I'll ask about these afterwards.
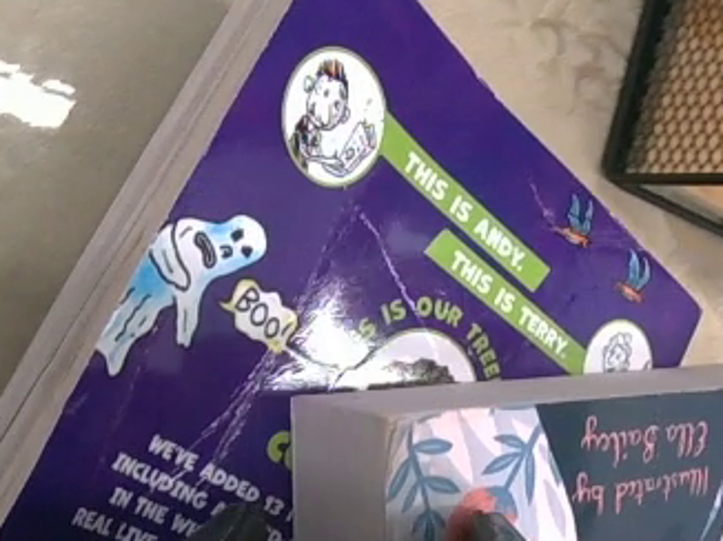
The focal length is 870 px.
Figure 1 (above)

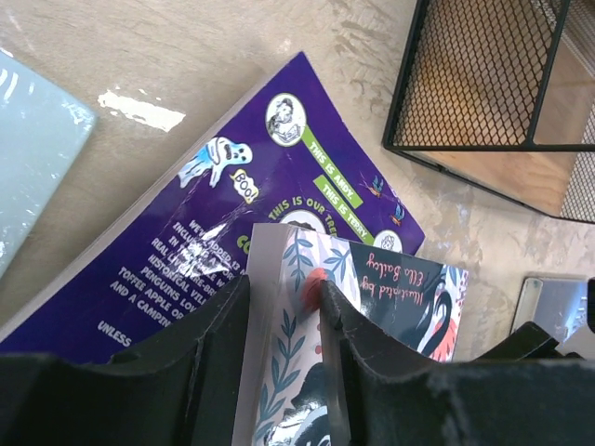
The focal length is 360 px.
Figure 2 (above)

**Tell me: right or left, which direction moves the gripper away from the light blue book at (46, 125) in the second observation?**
Right.

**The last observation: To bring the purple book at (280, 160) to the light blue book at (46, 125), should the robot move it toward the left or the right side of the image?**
Left.

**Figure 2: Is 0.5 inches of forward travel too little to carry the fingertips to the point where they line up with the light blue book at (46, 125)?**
Yes.

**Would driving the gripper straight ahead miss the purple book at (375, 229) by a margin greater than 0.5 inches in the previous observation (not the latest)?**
Yes.

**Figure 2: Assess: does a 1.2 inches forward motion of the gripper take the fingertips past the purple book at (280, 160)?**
No.

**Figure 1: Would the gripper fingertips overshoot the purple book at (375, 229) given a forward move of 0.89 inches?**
No.

